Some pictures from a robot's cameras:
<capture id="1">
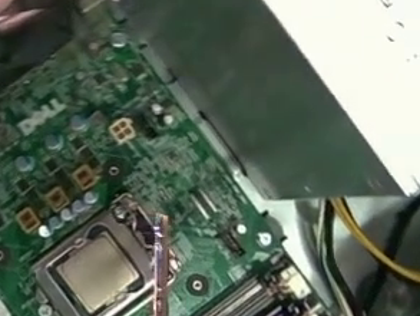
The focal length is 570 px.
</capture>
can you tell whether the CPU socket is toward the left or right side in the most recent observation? Left
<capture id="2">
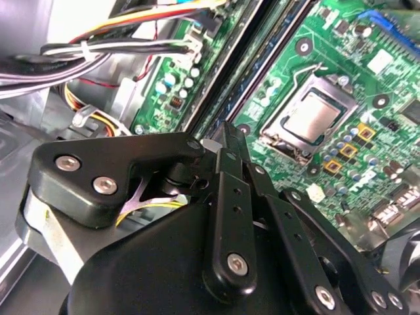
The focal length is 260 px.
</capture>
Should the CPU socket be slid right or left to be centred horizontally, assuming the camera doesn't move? Left
